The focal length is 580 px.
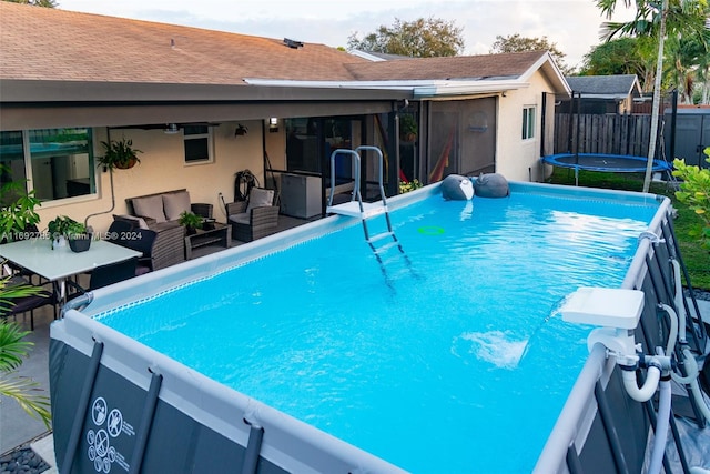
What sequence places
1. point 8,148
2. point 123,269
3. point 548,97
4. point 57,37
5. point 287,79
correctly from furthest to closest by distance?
point 548,97 > point 287,79 > point 57,37 > point 8,148 > point 123,269

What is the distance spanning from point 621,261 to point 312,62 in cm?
1095

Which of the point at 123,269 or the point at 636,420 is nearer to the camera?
the point at 636,420

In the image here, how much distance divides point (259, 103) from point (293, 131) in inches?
236

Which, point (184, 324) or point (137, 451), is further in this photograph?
point (184, 324)

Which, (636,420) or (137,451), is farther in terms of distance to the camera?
(636,420)

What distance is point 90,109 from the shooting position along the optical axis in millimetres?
6148

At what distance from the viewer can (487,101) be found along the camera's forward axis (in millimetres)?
15109

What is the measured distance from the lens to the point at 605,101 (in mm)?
27094

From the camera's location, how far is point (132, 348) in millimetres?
3988

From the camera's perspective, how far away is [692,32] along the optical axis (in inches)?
610

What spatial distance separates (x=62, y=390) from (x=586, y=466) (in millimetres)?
3808

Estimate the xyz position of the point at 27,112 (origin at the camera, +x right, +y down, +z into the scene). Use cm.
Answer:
(-312, -118, 553)

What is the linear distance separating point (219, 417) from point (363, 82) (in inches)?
502

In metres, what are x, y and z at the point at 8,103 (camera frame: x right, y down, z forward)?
(-3.20, -1.23, 5.35)

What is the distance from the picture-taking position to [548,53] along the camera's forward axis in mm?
16688

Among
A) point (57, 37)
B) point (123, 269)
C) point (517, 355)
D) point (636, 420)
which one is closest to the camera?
point (636, 420)

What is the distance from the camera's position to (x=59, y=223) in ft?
25.3

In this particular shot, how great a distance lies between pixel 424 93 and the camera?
1159 cm

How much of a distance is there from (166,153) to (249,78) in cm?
234

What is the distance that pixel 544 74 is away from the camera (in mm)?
18156

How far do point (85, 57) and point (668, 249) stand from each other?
9545 mm

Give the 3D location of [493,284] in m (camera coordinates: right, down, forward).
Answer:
(1.91, 0.66, 8.05)
